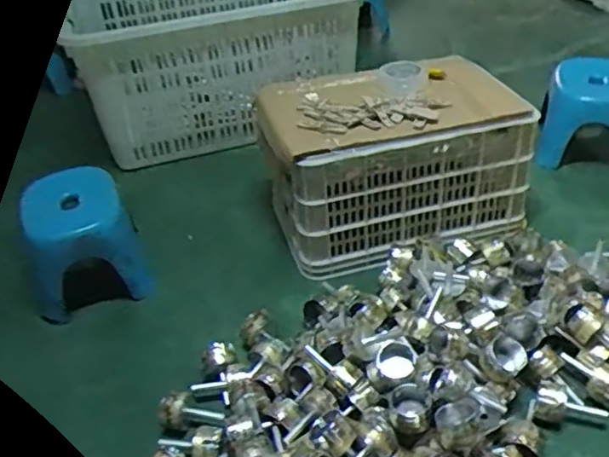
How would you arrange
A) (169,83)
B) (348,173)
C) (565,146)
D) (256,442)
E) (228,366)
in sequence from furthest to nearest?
(169,83) > (565,146) > (348,173) > (228,366) > (256,442)

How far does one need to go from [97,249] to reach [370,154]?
0.608m

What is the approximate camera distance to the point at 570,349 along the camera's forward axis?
1046 millimetres

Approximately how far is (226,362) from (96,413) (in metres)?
0.319

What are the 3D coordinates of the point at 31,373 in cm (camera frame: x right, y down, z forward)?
(-55.9, 29.5, 128.4)

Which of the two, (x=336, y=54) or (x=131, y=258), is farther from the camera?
(x=336, y=54)

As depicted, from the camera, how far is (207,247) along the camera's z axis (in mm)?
1523

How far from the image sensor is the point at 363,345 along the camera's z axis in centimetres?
109.7

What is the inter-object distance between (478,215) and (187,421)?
0.757 metres

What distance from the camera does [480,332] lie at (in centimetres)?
108.3

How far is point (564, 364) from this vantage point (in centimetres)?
103.3

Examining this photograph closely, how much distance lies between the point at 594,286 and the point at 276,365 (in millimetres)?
626

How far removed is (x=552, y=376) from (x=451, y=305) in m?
0.210

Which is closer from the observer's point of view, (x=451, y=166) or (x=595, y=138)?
(x=451, y=166)

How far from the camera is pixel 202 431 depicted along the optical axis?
104.4 centimetres

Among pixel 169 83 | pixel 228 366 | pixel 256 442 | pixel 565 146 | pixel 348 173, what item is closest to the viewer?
pixel 256 442

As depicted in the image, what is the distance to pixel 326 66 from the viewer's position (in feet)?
5.923

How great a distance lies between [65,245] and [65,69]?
154.3 centimetres

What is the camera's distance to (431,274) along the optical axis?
1.267 meters

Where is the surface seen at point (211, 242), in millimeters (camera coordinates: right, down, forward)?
(-225, 34, 1523)

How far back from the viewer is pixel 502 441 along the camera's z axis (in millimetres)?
927

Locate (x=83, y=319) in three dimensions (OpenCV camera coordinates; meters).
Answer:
(-0.488, 0.201, 1.388)

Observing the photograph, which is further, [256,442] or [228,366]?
[228,366]
